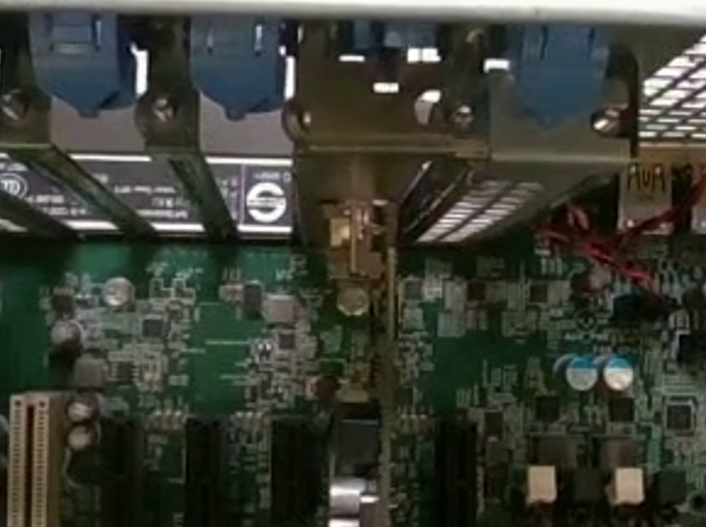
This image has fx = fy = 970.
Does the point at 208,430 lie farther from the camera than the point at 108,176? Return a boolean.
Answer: true
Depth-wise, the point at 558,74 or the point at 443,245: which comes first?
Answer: the point at 558,74
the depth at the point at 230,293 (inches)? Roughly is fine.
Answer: approx. 9 inches
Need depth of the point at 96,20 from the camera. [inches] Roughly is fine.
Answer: approx. 5 inches
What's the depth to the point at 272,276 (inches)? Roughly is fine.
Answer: approx. 9 inches
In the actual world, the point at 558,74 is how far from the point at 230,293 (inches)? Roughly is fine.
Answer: approx. 5 inches
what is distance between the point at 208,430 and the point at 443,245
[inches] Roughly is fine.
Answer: approx. 3 inches
